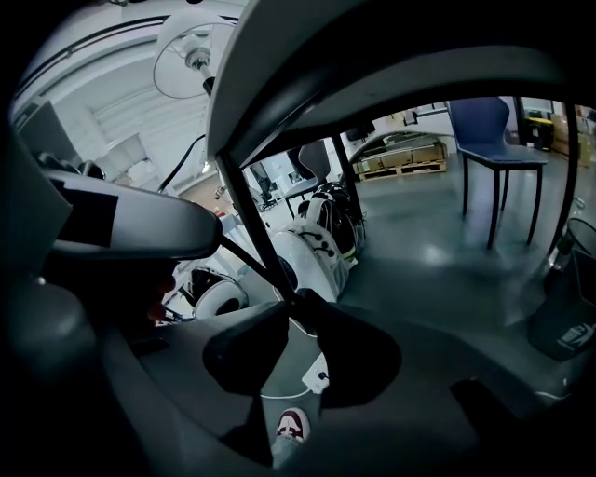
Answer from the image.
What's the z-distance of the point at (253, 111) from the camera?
14.7 cm or so.
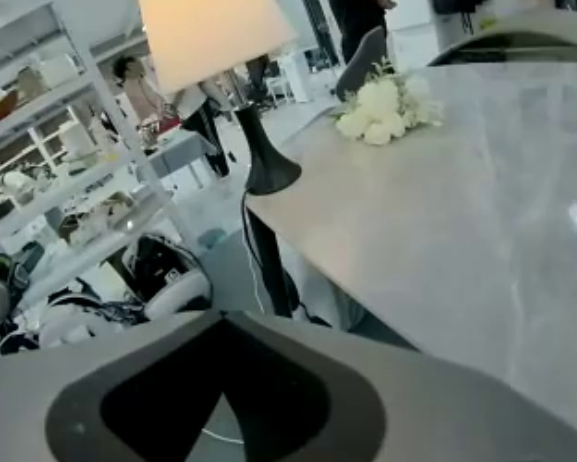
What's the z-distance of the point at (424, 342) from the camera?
20.1 cm or so.
